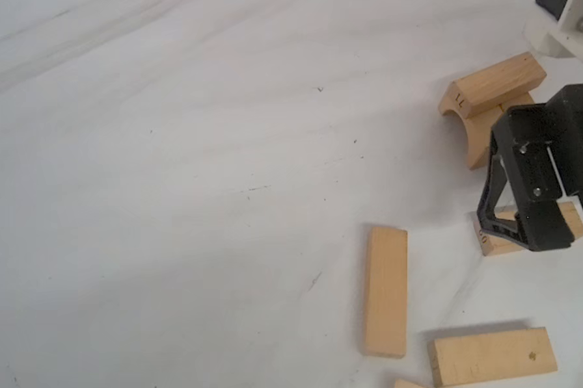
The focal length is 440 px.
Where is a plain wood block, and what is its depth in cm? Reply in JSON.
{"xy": [390, 240], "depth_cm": 29.0}
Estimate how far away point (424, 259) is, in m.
0.303
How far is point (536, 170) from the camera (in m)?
0.215
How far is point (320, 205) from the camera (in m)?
0.310
